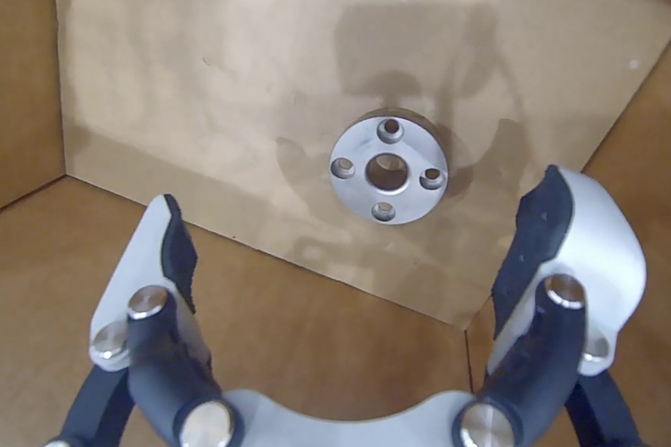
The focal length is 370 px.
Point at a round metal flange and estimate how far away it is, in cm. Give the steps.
Location: (388, 167)
Edges: (388, 115), (388, 224)
Span in the image = 224 − 115 = 109 px
Real span ≈ 5.4 cm
Distance from the camera = focal length × real span / span in the image = 370 × 5.4 / 109 = 18.3 cm
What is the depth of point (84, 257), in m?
0.199
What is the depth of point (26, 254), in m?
0.188
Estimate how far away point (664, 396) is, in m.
0.096
